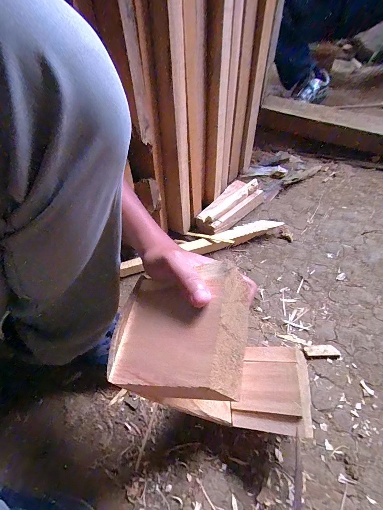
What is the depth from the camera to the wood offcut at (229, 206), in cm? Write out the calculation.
Opposite edges: (198, 230), (258, 182)
Actual span parallel to the image plane ~ 20.8 cm
Span in the image = sqrt((258 - 198)**2 + (230 - 182)**2) = 77 px
Focal length ~ 250 px
Depth = focal length * actual span / span in the image = 250 * 20.8 / 77 = 67.5 cm
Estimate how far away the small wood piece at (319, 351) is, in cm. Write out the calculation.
Opposite edges: (303, 351), (339, 351)
Actual span parallel to the image plane ~ 6.6 cm
Span in the image = 339 - 303 = 36 px
Depth = focal length * actual span / span in the image = 250 * 6.6 / 36 = 45.8 cm
